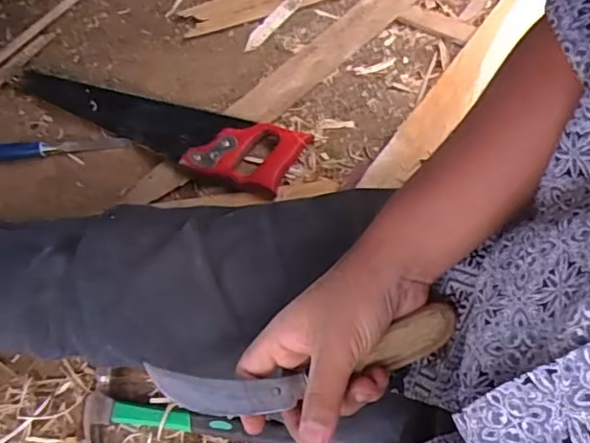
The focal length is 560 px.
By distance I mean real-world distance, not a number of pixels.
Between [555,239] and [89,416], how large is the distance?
52.6cm

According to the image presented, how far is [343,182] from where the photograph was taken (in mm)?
670

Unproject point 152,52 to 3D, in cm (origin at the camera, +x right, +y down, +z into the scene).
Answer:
(-21.2, -25.3, 84.2)

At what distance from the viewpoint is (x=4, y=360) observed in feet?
2.211

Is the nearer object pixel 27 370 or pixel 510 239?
pixel 510 239

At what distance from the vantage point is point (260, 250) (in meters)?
0.463

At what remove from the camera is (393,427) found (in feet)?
1.306

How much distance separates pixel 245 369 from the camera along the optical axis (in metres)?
0.390

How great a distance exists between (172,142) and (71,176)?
15.9 cm

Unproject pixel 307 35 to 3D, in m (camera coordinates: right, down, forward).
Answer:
(0.018, -0.257, 0.780)

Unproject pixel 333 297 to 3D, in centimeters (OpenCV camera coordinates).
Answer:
(2.4, 4.7, 35.1)

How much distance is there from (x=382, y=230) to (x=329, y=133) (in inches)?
14.63

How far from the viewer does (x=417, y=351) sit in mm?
361

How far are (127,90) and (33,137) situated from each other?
15.7cm

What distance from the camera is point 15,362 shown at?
670mm

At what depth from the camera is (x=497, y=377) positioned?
0.275 meters

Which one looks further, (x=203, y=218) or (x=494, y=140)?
(x=203, y=218)

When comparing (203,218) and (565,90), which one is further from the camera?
(203,218)

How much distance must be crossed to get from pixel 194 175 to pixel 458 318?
0.444m

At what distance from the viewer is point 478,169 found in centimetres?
34.9

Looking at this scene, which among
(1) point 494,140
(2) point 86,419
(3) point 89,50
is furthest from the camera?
(3) point 89,50

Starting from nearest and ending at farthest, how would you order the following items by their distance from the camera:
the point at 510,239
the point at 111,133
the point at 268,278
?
1. the point at 510,239
2. the point at 268,278
3. the point at 111,133

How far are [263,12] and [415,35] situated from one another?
0.732 ft
